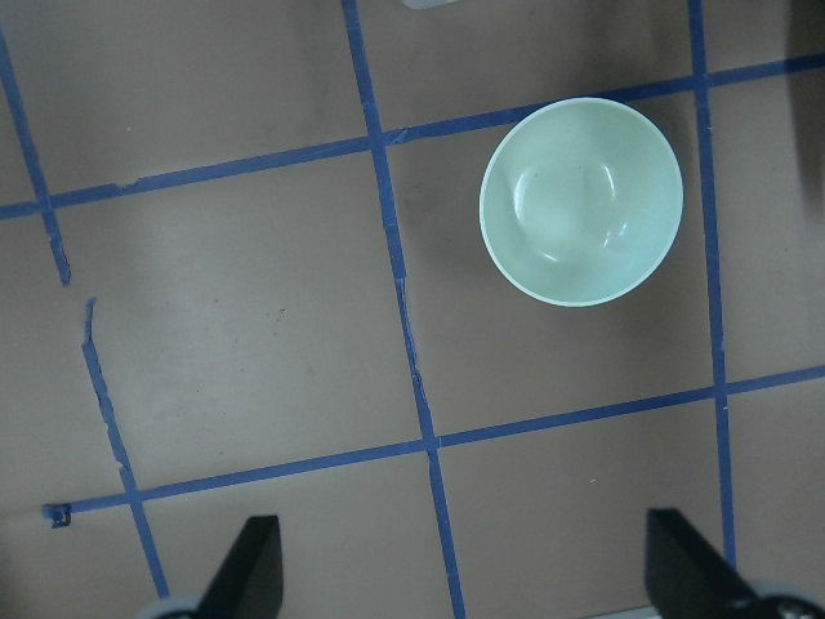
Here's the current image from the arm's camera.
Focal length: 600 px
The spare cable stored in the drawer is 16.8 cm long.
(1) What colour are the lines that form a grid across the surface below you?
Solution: Blue
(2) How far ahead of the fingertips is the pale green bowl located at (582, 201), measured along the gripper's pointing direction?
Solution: 11.8 inches.
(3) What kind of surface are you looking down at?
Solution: A flat, greyish-brown surface
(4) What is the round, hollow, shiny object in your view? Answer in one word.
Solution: Bowl
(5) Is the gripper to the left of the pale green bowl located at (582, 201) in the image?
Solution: Yes.
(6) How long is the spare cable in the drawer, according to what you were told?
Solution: 16.8 cm
